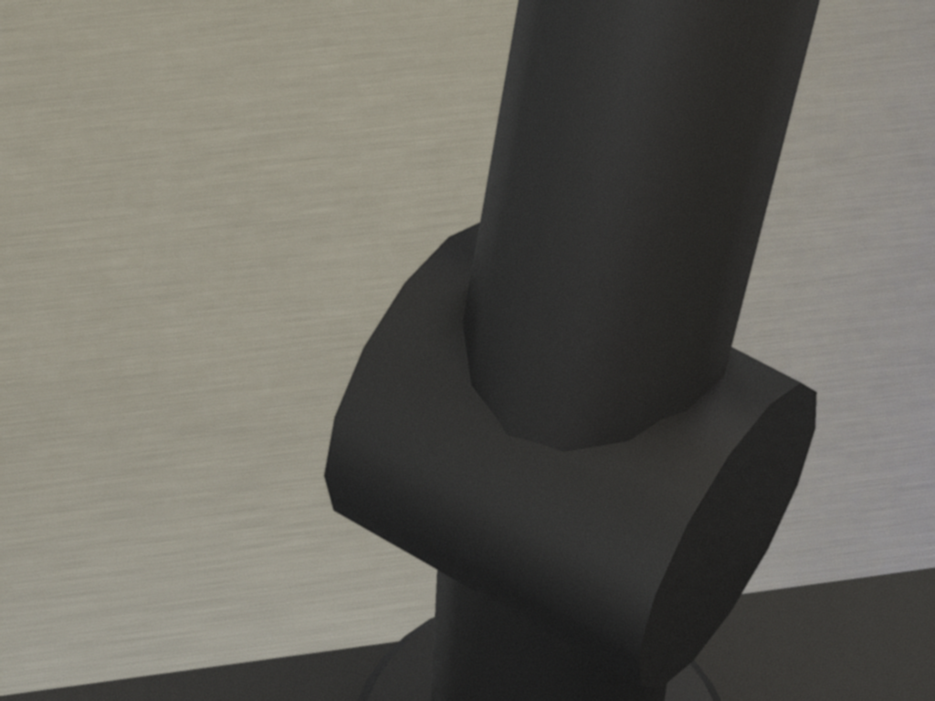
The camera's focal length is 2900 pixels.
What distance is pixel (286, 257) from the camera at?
Approx. 6.8 feet
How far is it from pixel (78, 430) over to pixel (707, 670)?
Approx. 3.4 feet
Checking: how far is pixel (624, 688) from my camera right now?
Approx. 2.8 feet
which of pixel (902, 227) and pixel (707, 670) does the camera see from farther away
Pixel (902, 227)
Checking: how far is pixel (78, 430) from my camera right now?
Approx. 6.4 feet
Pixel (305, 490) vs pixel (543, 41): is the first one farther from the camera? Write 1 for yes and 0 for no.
1
